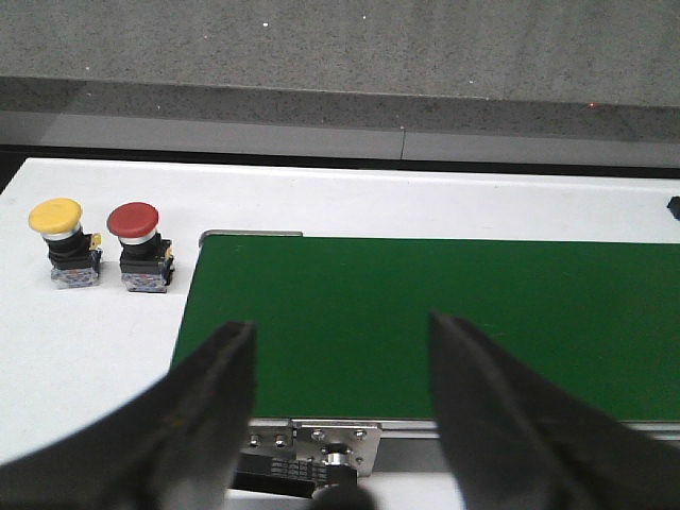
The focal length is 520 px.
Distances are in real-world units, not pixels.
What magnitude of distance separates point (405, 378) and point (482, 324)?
0.229ft

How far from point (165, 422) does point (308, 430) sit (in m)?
0.241

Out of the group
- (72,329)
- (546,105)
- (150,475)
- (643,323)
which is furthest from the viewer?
(546,105)

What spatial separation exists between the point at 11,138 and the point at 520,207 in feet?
1.821

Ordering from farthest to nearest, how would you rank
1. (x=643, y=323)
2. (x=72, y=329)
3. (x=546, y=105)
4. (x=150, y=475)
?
(x=546, y=105), (x=72, y=329), (x=643, y=323), (x=150, y=475)

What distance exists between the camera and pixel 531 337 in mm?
346

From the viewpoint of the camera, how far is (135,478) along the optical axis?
0.064 metres

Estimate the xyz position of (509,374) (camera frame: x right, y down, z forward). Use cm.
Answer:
(2.9, 2.5, 9.0)

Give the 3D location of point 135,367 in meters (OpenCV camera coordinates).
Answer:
(-0.156, 0.103, 0.398)

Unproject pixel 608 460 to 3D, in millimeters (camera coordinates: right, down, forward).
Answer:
(33, 28, 65)

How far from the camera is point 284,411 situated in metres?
0.302

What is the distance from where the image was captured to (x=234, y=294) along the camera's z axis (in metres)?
0.364

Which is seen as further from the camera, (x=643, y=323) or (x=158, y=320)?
(x=158, y=320)

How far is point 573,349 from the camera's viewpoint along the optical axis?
0.341 m

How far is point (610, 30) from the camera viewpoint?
0.661m

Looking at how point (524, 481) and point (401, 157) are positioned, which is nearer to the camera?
point (524, 481)

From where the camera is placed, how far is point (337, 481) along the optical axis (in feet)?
0.953

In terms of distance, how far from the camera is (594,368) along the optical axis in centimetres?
33.1

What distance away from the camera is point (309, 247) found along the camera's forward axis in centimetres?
40.0

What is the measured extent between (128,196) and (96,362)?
0.654 feet

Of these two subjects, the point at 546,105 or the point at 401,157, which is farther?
the point at 401,157

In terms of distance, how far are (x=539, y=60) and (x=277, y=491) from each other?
1.702 ft
